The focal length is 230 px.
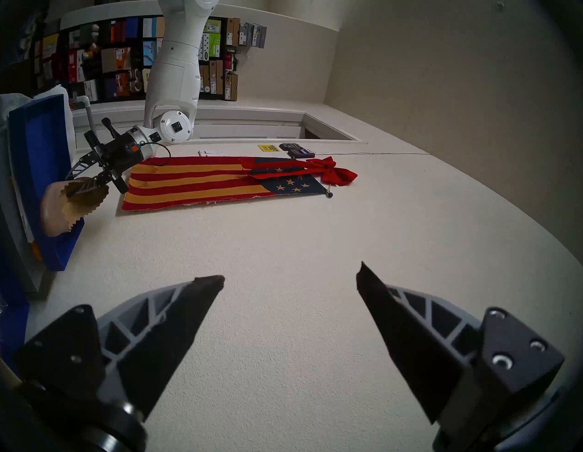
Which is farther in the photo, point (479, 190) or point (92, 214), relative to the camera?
point (479, 190)

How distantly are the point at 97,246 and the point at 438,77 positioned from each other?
223.1cm

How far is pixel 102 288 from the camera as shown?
1.374 ft

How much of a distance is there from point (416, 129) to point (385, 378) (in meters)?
1.985

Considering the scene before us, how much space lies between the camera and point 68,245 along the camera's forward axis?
1.260 feet

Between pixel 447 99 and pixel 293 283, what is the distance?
6.058 ft

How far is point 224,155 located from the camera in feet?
3.431

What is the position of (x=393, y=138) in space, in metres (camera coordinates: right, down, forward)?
(0.905, -0.774, 1.905)

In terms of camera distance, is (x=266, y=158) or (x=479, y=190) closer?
(x=266, y=158)

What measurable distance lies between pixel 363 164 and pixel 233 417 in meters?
1.263

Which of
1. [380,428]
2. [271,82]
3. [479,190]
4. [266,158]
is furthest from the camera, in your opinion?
[271,82]

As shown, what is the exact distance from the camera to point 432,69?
4.898 feet

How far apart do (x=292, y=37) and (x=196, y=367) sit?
2815 mm

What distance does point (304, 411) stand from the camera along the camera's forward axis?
32.4 centimetres

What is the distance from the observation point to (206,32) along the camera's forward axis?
164.5 centimetres

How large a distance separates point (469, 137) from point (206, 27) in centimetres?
228.5

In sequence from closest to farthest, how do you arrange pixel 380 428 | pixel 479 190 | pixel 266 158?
pixel 380 428 → pixel 266 158 → pixel 479 190

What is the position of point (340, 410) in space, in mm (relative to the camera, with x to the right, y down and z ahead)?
(80, 303, 331)

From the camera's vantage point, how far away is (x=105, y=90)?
1.590m

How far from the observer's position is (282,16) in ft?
6.250

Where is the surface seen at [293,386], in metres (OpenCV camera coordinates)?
(0.003, 0.270, 0.353)

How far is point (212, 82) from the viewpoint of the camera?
1946 mm
